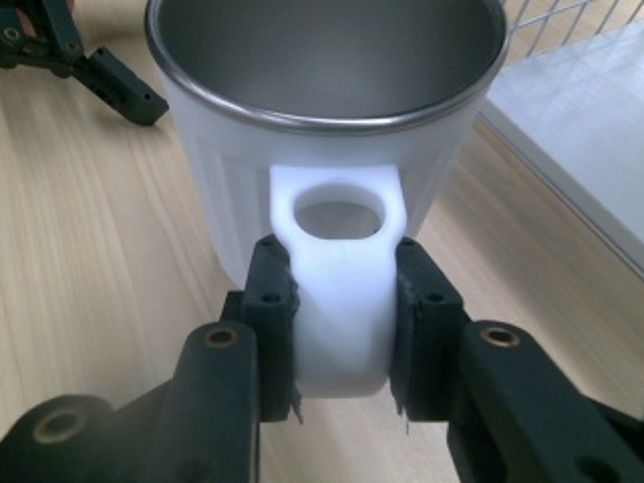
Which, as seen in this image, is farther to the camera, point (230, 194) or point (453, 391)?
point (230, 194)

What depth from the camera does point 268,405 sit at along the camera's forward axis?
0.254 feet

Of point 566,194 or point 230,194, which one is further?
point 566,194

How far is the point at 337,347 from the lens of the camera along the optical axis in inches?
3.00

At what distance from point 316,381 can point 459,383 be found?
24 millimetres

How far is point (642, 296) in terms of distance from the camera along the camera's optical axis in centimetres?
18.4

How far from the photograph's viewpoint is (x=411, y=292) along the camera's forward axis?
76 millimetres

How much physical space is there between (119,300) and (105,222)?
4.2 centimetres

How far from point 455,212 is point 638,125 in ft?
0.322

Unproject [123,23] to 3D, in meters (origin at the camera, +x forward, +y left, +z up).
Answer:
(0.274, 0.128, 0.141)

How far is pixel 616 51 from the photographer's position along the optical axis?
0.245 m

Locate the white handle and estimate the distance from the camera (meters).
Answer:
(343, 292), 0.075 meters

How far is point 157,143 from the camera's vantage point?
0.219m

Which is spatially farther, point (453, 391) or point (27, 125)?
point (27, 125)

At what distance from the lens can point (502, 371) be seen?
62 mm

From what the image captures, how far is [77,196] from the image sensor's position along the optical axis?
0.200 m

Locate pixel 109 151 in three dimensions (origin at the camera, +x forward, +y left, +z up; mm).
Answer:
(215, 108, 45)

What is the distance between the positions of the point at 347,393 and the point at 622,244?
0.158 metres
